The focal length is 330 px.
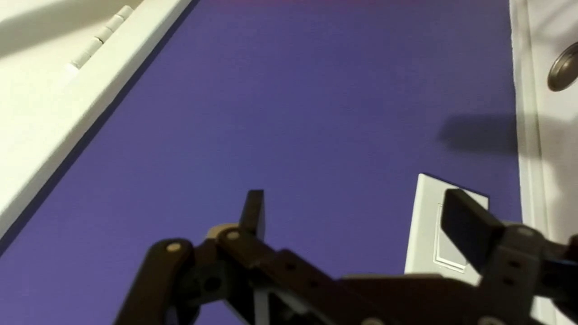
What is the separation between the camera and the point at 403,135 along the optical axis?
38.4 cm

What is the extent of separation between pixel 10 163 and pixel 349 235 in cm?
32.6

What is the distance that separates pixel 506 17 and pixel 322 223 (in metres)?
0.442

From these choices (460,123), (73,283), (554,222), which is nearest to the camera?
(73,283)

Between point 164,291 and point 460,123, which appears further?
point 460,123

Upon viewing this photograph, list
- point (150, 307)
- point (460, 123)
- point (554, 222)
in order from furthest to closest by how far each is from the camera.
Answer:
point (460, 123), point (554, 222), point (150, 307)

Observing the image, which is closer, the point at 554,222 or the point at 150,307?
the point at 150,307

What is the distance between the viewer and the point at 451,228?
5.95 inches

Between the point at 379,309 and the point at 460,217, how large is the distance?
0.086 metres

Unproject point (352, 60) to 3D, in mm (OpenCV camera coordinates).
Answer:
(77, -129, 414)

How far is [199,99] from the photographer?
1.202 ft

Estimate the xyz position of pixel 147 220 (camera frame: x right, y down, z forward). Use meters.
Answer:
(-0.133, 0.053, 0.309)

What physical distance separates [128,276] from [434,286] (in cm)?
27.3

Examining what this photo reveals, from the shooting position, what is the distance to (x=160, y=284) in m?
0.090

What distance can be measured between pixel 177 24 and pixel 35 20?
0.198 m

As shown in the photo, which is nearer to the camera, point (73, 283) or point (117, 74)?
point (73, 283)

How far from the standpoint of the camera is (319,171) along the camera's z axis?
0.352 metres

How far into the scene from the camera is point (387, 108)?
0.397 meters

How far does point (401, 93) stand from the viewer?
40.8 centimetres

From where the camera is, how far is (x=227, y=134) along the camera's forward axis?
356 mm

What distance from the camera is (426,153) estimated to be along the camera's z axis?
37.8 centimetres

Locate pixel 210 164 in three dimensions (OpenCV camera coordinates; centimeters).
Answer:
(-8.2, 0.1, 34.0)

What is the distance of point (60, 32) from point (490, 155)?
0.558 metres
